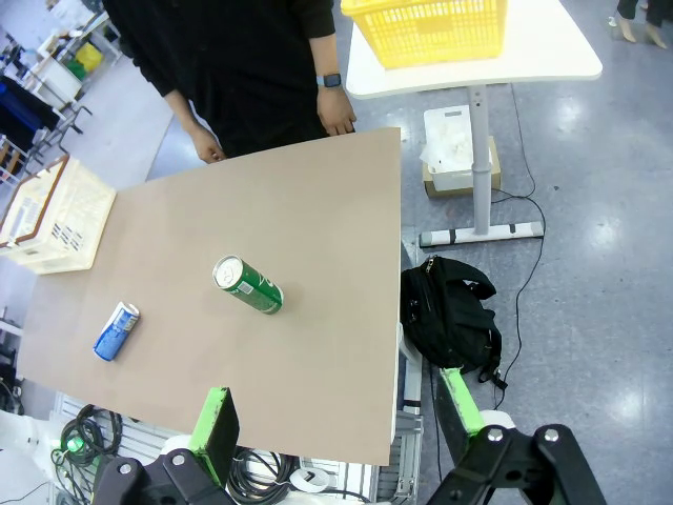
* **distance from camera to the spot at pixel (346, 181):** 70.1 cm
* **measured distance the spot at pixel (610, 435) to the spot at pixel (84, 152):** 477.8 cm
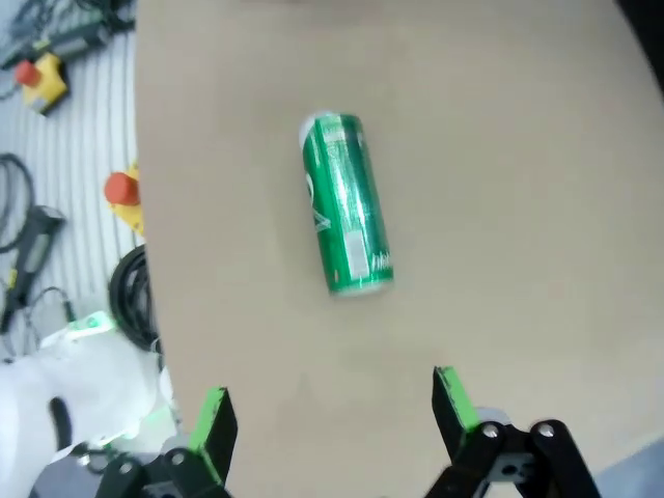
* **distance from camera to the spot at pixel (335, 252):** 26.8 cm
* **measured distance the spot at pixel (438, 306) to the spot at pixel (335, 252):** 10.7 cm
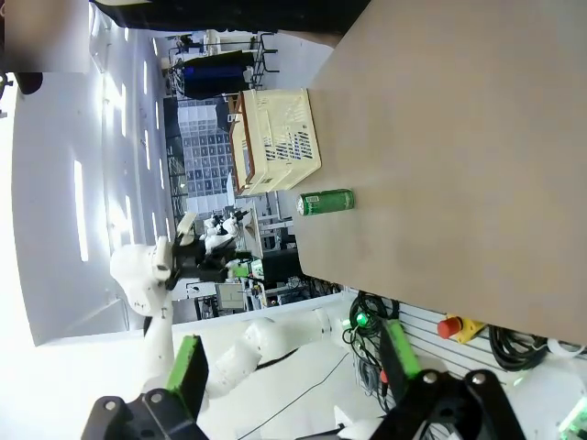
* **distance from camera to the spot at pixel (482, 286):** 42.4 cm
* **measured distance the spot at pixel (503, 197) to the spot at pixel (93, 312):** 371.3 cm
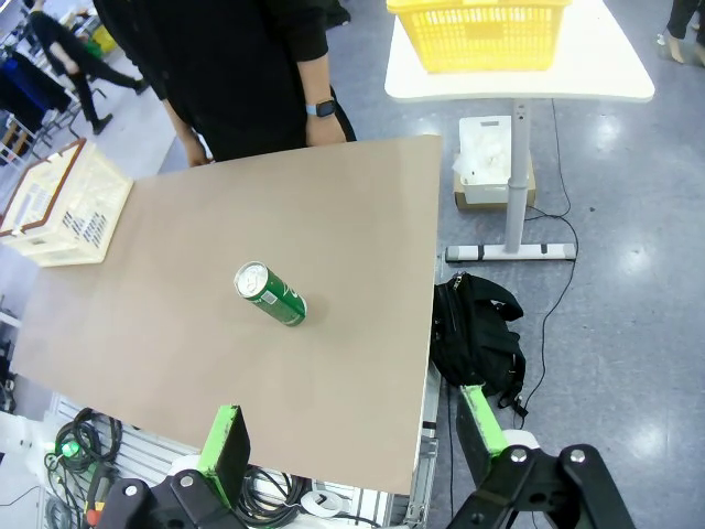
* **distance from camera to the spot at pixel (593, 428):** 112.8 cm
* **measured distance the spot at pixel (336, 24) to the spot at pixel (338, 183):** 257.4 cm
